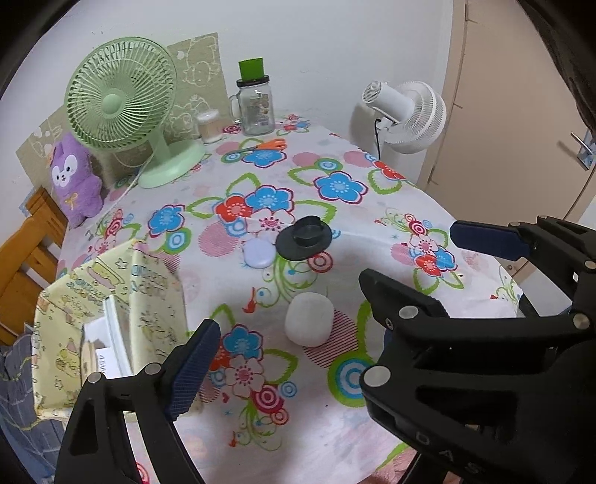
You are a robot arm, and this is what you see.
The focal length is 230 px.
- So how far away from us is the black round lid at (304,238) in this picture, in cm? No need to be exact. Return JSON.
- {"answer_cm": 27}
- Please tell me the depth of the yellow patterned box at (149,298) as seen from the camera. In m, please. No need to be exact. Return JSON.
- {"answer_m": 0.16}
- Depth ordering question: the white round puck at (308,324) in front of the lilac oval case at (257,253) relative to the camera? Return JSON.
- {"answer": true}
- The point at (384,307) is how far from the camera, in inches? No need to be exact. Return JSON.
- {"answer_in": 3}
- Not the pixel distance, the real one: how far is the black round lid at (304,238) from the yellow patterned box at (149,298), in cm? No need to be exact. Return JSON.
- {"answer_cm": 18}
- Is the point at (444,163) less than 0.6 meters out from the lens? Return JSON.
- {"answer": false}
